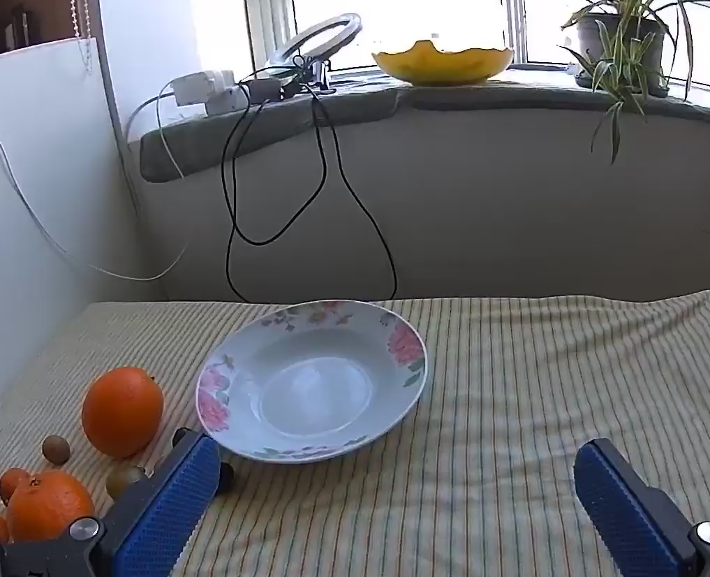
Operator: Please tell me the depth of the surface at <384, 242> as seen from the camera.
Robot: I'd estimate 59.7 cm.
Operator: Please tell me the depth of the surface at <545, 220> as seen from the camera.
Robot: I'd estimate 52.8 cm.
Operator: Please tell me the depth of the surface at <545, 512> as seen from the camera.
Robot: I'd estimate 20.5 cm.
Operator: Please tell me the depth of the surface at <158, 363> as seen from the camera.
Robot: I'd estimate 39.3 cm.
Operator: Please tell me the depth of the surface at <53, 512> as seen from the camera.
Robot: I'd estimate 19.4 cm.
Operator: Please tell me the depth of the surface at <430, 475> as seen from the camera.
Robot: I'd estimate 24.7 cm.
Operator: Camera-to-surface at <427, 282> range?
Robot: Close to 61.4 cm.
